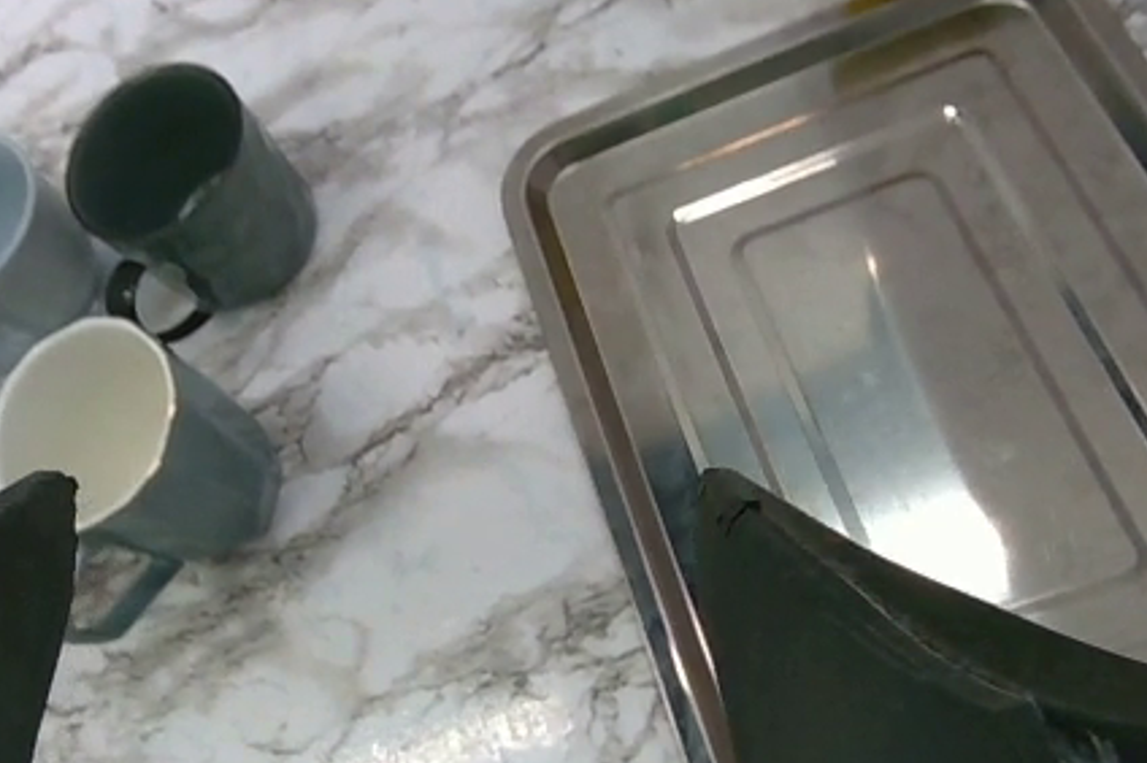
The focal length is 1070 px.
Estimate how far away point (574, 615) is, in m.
0.42
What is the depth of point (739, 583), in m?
0.12
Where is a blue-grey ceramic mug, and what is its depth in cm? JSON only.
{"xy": [174, 464], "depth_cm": 38.6}
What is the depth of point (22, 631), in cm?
12.9
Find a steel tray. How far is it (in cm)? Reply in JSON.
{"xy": [918, 266], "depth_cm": 42.4}
